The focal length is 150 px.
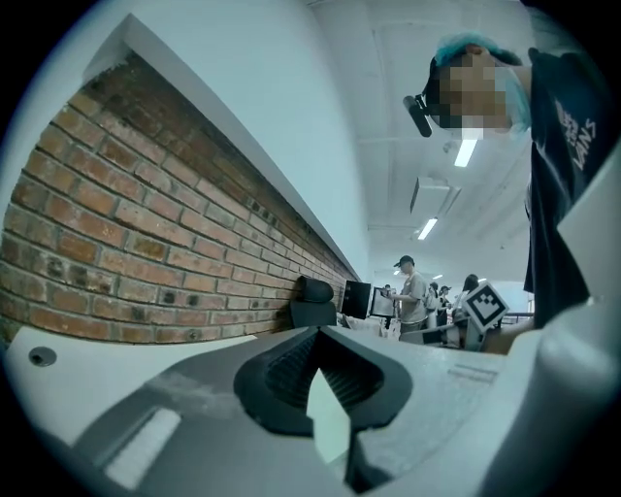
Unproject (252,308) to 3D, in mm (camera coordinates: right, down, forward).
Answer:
(-278, 251, 606)

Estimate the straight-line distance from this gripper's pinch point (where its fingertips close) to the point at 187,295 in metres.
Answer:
0.47

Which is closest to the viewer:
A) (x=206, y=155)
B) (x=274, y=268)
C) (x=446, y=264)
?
(x=206, y=155)

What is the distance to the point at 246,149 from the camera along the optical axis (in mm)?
409

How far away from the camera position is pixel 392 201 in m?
3.04

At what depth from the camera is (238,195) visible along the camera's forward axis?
50.0 centimetres

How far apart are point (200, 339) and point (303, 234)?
79.0cm

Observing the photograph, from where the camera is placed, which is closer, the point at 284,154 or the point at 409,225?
the point at 284,154

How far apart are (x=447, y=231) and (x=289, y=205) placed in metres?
4.69

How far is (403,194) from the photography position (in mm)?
2737

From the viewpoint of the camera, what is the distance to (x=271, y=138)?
0.41 m

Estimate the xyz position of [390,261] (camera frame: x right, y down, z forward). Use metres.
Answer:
(2.791, 0.337, 5.031)

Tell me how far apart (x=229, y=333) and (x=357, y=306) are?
1601mm

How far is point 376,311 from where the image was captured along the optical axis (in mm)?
2034

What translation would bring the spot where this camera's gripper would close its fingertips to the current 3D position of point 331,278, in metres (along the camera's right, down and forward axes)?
(0.179, 0.235, 1.506)

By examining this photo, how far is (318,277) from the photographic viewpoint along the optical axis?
1276mm

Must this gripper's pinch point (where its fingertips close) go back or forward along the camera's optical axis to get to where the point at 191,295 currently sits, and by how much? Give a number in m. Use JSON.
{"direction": "forward", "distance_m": 0.254}

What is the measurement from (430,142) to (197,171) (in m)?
2.71

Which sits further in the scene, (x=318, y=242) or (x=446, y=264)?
(x=446, y=264)

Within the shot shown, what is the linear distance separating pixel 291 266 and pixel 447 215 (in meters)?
4.01

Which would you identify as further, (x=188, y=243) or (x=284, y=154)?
(x=284, y=154)

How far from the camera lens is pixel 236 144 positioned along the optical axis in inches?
15.22

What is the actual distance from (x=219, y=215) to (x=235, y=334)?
468mm

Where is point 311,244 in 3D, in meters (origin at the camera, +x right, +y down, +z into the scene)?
(-0.020, -0.063, 1.103)

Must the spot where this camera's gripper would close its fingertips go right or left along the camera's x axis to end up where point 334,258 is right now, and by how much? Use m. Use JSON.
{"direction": "right", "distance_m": 0.214}

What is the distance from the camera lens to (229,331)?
0.49 m

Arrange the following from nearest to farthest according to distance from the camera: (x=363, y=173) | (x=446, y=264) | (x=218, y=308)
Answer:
(x=218, y=308), (x=363, y=173), (x=446, y=264)
